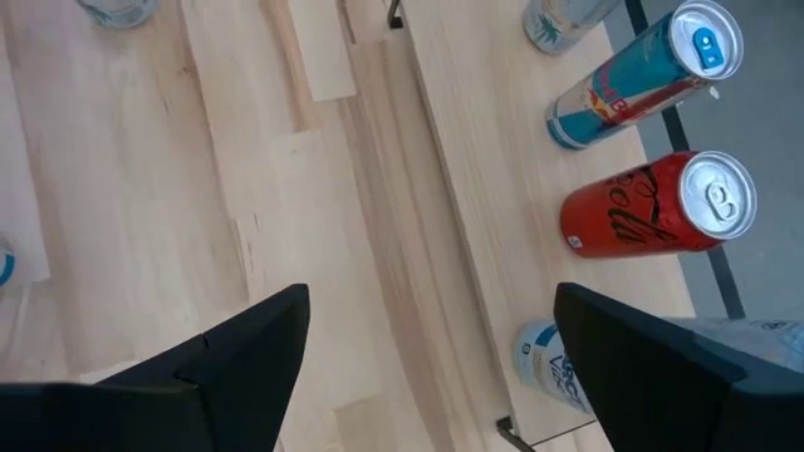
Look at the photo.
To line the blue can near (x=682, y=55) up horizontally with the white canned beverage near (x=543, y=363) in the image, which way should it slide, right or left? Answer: left
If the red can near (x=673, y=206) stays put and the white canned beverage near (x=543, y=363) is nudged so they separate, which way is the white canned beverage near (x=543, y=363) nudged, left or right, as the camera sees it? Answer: left
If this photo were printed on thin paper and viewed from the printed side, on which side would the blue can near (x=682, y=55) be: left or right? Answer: right
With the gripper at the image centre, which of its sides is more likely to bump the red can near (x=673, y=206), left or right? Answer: right
